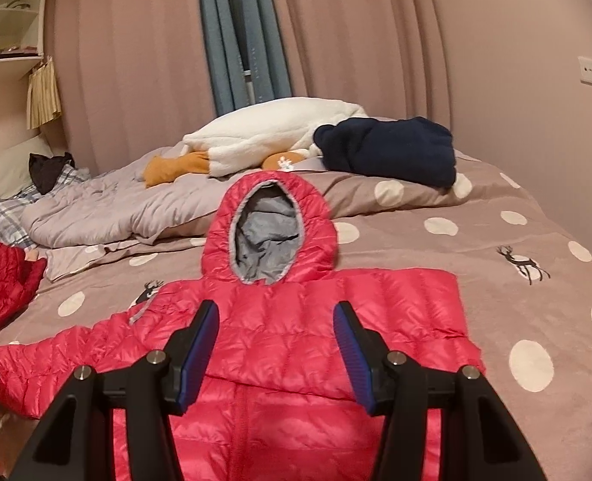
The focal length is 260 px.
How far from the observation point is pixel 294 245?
15.39 inches

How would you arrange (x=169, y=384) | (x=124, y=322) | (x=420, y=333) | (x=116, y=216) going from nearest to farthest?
1. (x=169, y=384)
2. (x=420, y=333)
3. (x=124, y=322)
4. (x=116, y=216)

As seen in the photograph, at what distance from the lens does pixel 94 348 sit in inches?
8.55

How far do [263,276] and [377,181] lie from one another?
294mm

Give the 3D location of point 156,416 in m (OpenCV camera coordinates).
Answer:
(-0.035, 0.046, 0.049)

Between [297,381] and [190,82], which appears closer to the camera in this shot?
[297,381]

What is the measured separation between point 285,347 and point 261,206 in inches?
9.99

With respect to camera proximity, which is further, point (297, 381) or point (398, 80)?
point (398, 80)

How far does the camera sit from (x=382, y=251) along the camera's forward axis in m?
0.377

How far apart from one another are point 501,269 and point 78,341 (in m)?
0.572

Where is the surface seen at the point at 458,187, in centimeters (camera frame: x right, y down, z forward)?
(34.7, -11.1, 47.6)

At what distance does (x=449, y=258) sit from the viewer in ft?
1.102

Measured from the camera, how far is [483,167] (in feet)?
1.717

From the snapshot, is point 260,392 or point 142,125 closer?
point 260,392

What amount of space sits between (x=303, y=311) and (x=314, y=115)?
21.44 inches

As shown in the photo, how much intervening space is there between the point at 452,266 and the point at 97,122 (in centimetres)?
162.3

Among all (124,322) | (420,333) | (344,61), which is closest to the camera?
(420,333)

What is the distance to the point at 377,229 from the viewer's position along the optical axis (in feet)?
1.446

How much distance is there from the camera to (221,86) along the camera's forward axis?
1020 mm

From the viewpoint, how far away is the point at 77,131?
101.7 cm

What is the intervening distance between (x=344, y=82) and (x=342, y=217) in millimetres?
904

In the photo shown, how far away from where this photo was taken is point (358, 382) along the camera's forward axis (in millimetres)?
81

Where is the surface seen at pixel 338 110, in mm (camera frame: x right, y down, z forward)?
(128, -372, 689)
